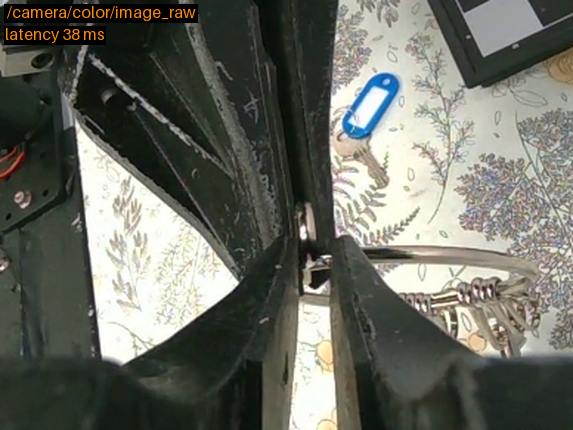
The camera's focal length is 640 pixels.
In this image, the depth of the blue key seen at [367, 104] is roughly 15.9 inches.
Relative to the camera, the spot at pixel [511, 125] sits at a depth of 13.9 inches.
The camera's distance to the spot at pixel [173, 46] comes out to 6.2 inches.
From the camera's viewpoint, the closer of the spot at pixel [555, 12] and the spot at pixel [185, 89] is the spot at pixel [185, 89].
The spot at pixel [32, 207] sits 20.4 inches from the camera.
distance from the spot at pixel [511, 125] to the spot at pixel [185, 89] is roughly 9.7 inches
